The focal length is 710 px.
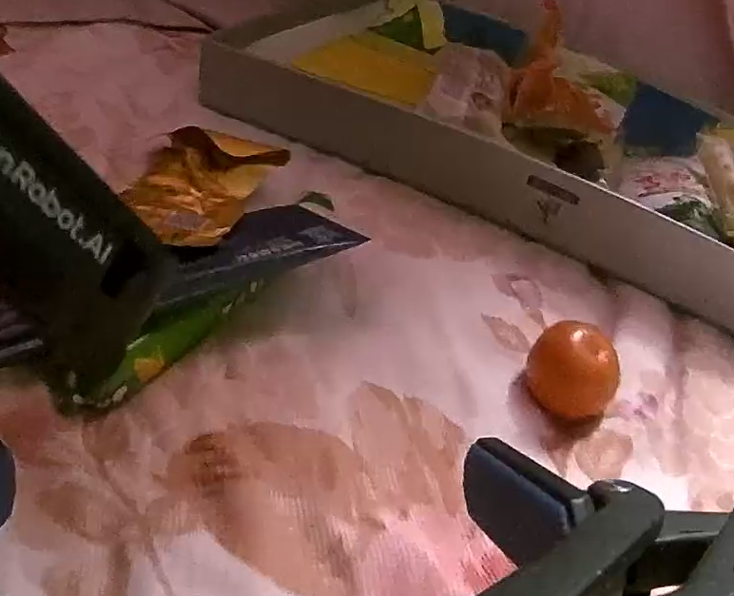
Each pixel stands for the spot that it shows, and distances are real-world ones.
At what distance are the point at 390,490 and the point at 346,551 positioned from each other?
0.95 inches

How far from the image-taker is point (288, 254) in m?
0.220

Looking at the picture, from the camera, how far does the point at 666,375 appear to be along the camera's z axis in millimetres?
261

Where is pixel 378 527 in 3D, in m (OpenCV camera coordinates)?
(0.004, 0.060, 0.182)

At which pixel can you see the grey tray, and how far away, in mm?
[593,217], 290 mm

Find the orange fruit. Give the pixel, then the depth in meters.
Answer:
[573,366], 0.228 meters

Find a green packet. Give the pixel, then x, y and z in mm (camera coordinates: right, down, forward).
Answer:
[179,346], at (-55, 15, 205)

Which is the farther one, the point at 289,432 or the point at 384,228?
the point at 384,228

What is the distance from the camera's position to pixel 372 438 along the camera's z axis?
0.205 metres

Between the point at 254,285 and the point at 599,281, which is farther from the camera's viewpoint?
the point at 599,281

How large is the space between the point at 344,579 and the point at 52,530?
72mm

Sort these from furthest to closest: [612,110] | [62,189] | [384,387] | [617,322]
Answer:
[612,110]
[617,322]
[384,387]
[62,189]

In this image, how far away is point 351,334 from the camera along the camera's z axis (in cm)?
23.6

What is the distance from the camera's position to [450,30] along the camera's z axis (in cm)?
51.0

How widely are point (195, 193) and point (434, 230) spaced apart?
0.102 metres

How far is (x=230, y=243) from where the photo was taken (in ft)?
0.730

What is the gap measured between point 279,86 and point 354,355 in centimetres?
15.5

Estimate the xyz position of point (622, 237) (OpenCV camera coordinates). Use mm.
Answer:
(109, -25, 289)

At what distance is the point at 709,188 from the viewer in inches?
13.36

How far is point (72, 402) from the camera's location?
0.181m
